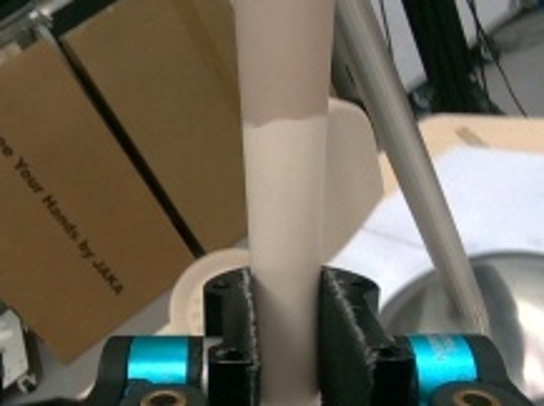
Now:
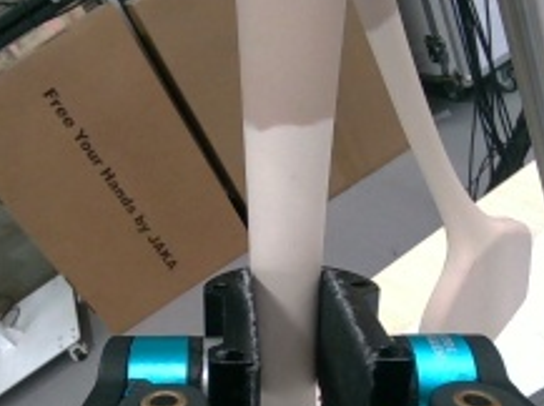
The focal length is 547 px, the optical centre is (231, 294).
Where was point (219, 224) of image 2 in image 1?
[163, 247]
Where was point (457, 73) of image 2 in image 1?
hidden
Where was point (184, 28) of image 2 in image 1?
[117, 60]
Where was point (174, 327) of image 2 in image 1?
hidden
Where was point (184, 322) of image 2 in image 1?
hidden
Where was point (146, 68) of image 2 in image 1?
[82, 98]
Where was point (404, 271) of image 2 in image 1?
hidden
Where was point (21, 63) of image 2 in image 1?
out of view
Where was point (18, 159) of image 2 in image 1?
out of view
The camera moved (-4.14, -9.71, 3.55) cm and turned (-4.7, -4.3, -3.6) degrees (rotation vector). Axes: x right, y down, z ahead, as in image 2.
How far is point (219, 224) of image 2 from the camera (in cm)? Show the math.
In image 1: (163, 247)
Lens distortion: small
Without the rotation = (163, 247) rotated by (4.7, 4.3, 3.6) degrees = (208, 199)
Shift in y = 199 − 224 = -25 px
Pixels from centre = 199 − 294 = -95 px
Depth = (focal length × move down − pixels from centre × move ahead) / shift = (547 × (-9.71) − (-95) × 3.55) / (-25) = (-5311.37 − (-337.25)) / (-25) = -4974.12 / (-25) = 199.0 cm
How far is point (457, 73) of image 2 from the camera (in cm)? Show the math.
In image 1: hidden, so can't triangulate
Estimated depth ≈ 197.1 cm
